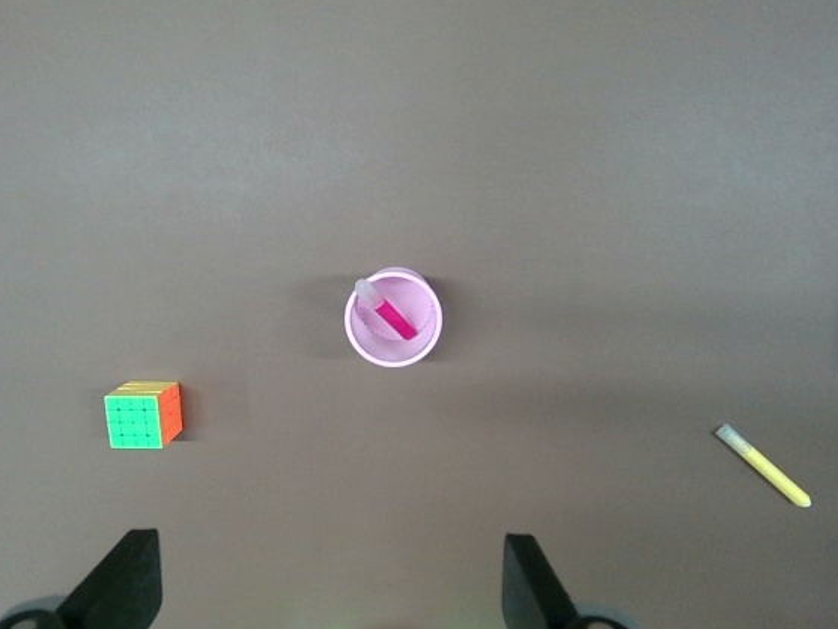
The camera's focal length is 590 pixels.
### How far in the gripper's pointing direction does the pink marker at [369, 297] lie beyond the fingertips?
Around 376 mm to go.

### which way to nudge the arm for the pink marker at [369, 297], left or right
The pink marker at [369, 297]? right.

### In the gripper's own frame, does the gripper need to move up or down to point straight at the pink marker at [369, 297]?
Shift up.

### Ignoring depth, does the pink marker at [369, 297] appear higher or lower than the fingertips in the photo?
The pink marker at [369, 297] is higher in the photo.

